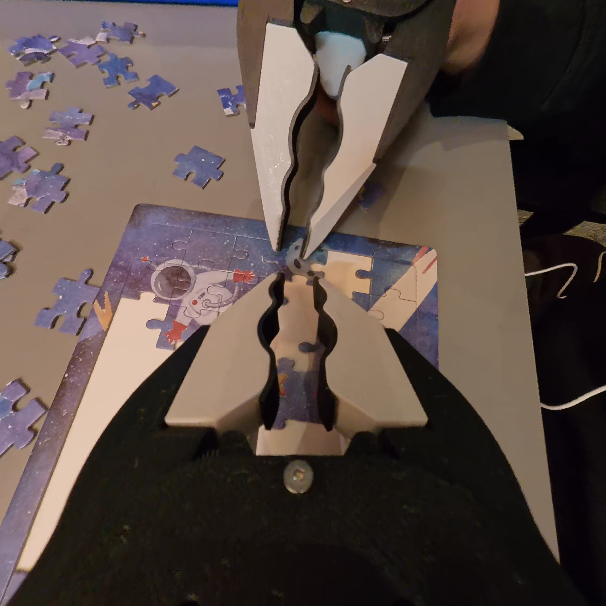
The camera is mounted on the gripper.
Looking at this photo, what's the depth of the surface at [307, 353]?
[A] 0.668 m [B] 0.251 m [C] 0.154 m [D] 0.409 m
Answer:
[C] 0.154 m
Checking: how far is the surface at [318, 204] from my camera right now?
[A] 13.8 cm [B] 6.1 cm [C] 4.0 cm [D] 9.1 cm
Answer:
[A] 13.8 cm
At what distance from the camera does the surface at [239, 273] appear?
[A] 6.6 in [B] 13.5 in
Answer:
[A] 6.6 in
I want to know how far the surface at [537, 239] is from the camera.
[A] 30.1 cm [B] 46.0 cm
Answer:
[A] 30.1 cm
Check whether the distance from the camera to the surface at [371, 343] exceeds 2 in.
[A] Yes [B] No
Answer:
[A] Yes
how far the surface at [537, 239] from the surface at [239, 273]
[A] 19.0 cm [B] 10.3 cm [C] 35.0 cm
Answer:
[C] 35.0 cm
